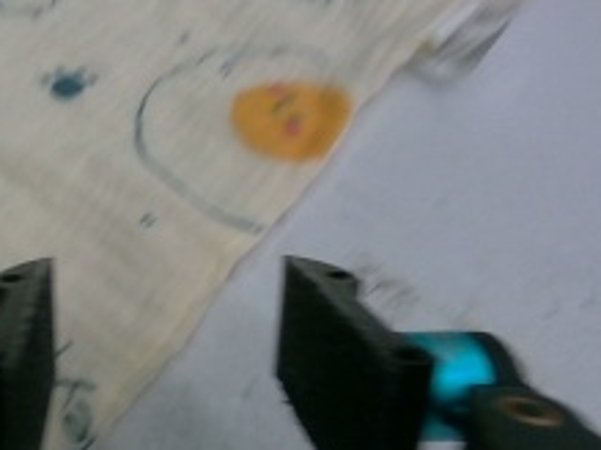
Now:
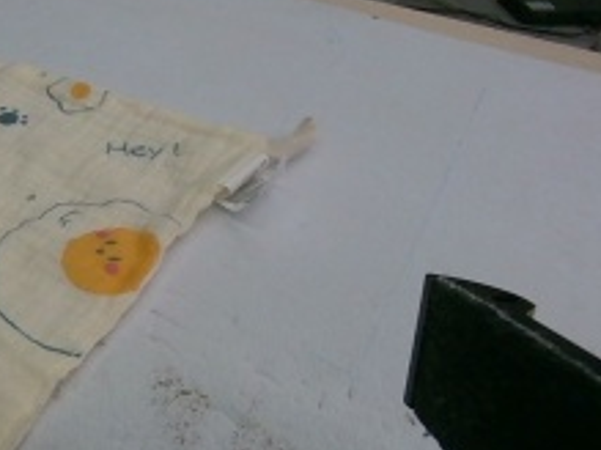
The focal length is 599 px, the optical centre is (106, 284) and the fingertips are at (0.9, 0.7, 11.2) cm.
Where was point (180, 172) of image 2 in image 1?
[367, 19]
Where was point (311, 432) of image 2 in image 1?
[542, 342]
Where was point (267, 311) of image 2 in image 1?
[483, 194]
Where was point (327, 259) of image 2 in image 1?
[556, 136]
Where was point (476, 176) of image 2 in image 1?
out of view
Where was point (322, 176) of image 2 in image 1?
[547, 34]
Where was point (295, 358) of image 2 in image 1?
[518, 253]
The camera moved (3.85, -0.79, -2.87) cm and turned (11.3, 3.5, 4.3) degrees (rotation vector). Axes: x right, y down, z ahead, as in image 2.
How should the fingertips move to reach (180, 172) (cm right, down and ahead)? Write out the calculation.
In image 1: (367, 19)
Lens distortion: small
With the camera's turn undone = (367, 19) rotated by (-11.3, -3.5, -4.3) degrees = (295, 139)
Shift in x = 295 − 180 = 115 px
Pixels from centre = 295 − 106 = 189 px
Depth = (focal length × move right − pixels from centre × move ahead) / shift = (599 × 3.85 − 189 × (-2.87)) / 115 = (2306.15 − (-542.43)) / 115 = 2848.58 / 115 = 24.8 cm
Right of the camera = (x − centre x) × depth / focal length = (180 − 106) × 24.8 / 599 = 3.1 cm
Down from the camera = (y − centre y) × depth / focal length = (172 − 284) × 24.8 / 599 = -4.6 cm
From the fingertips = (right, down, depth) − fingertips = (3.1, -4.6, 24.8) − (0.9, 0.7, 11.2) = (2.2, -5.3, 13.6) cm
Between the fingers? no
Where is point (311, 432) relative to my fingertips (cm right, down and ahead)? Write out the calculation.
In image 1: (542, 342)
Lens distortion: small
With the camera's turn undone = (542, 342) rotated by (-11.3, -3.5, -4.3) degrees = (509, 428)
Shift in x = 509 − 311 = 198 px
Pixels from centre = 509 − 106 = 403 px
Depth = (focal length × move right − pixels from centre × move ahead) / shift = (599 × 3.85 − 403 × (-2.87)) / 198 = (2306.15 − (-1156.61)) / 198 = 3462.76 / 198 = 17.5 cm
Right of the camera = (x − centre x) × depth / focal length = (311 − 106) × 17.5 / 599 = 6.0 cm
Down from the camera = (y − centre y) × depth / focal length = (432 − 284) × 17.5 / 599 = 4.3 cm
From the fingertips = (right, down, depth) − fingertips = (6.0, 4.3, 17.5) − (0.9, 0.7, 11.2) = (5.1, 3.6, 6.3) cm
Between the fingers? no
